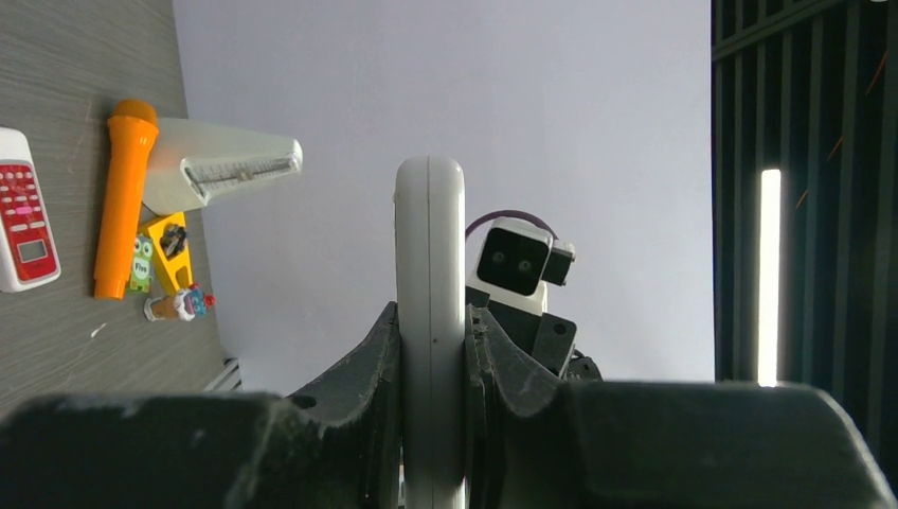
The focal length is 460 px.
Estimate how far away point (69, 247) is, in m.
0.452
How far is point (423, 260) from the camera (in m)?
0.107
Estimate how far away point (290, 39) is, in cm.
77.4
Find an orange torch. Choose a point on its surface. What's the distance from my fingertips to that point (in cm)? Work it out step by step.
Where the fingertips would meet: at (439, 312), depth ≈ 14.9 cm
Orange torch: at (132, 121), depth ≈ 51.6 cm
Ahead = object depth - fingertip depth = 51.6 - 14.9 = 36.7 cm
Right of the fingertips ≈ -35.7 cm
Down from the fingertips ≈ -17.1 cm
Distance = √(ahead² + right² + down²) = √(36.7² + (-35.7)² + (-17.1)²) = 54.0 cm
